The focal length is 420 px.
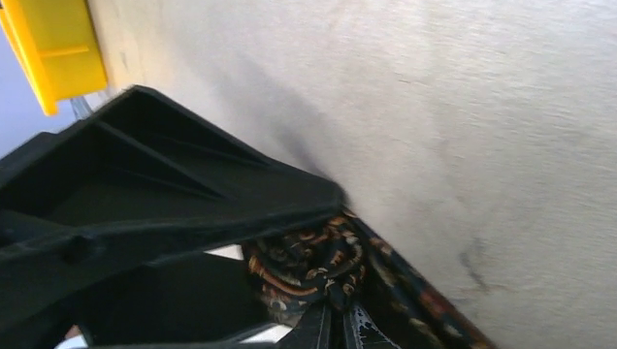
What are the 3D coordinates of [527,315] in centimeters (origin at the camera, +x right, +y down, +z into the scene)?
(5.5, 3.5, 9.8)

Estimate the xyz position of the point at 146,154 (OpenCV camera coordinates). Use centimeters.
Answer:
(-5.0, -0.6, 13.7)

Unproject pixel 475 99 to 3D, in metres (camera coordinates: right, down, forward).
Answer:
(0.038, -0.017, 0.093)

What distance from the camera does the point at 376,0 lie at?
11.0cm

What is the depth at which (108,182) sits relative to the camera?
13.7 cm

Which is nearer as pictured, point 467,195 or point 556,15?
point 556,15

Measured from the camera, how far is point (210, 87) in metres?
0.228

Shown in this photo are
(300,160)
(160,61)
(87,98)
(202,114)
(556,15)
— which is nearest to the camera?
(556,15)

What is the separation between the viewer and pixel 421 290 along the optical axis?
126 millimetres

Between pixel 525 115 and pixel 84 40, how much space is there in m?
0.443

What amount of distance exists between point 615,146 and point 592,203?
0.040 ft

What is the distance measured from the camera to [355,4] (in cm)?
11.7

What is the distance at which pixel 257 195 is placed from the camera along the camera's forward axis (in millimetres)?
142

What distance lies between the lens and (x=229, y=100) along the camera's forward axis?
212 mm

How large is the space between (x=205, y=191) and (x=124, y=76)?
294 millimetres

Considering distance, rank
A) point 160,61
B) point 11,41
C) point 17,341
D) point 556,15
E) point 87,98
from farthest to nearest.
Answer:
1. point 87,98
2. point 11,41
3. point 160,61
4. point 17,341
5. point 556,15

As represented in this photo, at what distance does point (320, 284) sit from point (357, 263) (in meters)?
0.014

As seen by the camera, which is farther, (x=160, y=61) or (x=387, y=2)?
(x=160, y=61)

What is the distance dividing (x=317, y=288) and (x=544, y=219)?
0.075m

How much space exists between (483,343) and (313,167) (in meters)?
0.086

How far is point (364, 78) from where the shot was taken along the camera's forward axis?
123mm

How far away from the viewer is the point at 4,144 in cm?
71.2

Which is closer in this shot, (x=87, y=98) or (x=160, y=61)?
(x=160, y=61)
